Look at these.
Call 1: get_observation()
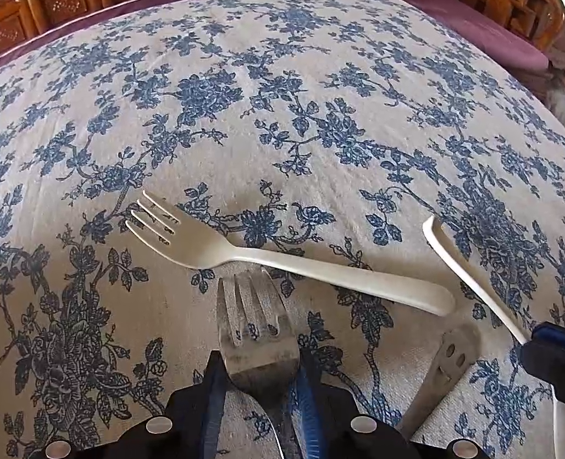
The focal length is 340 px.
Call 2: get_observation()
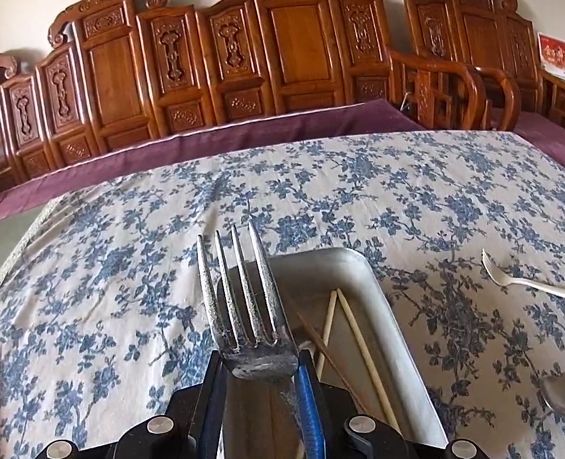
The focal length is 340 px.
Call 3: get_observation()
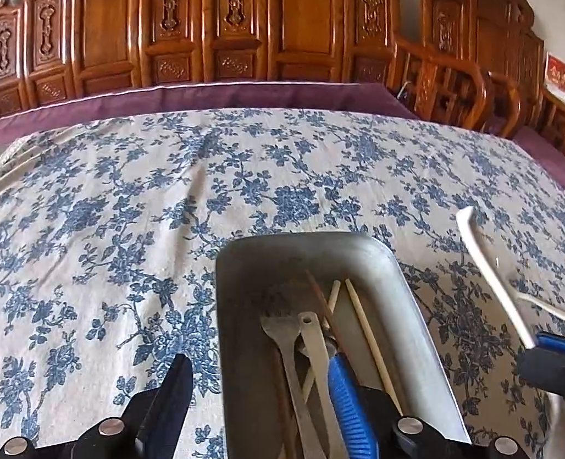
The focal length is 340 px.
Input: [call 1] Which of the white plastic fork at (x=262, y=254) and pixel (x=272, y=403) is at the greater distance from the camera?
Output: The white plastic fork at (x=262, y=254).
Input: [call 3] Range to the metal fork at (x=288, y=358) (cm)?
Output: I'd say 20.2 cm.
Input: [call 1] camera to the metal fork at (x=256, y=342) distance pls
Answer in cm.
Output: I'd estimate 11.9 cm.
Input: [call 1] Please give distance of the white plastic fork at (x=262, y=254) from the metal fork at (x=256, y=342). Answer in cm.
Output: Best guess: 4.0 cm.
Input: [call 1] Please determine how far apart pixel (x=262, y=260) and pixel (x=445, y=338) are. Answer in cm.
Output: roughly 8.8 cm
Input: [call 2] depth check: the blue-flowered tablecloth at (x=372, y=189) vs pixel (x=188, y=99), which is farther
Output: Pixel (x=188, y=99).
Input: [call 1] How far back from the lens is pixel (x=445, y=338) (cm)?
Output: Pixel (x=445, y=338) sits about 13.1 cm away.
